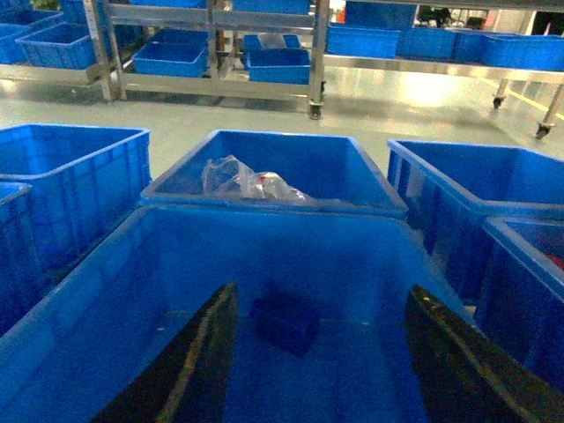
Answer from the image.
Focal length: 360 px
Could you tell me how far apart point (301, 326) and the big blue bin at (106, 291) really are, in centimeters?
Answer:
~21.1 cm
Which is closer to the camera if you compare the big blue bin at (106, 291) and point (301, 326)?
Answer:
the big blue bin at (106, 291)
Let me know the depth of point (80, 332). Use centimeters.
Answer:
~28.9 cm
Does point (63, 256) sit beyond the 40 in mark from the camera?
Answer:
no
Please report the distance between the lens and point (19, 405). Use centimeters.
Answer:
~22.7 cm
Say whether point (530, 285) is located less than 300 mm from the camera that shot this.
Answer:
no
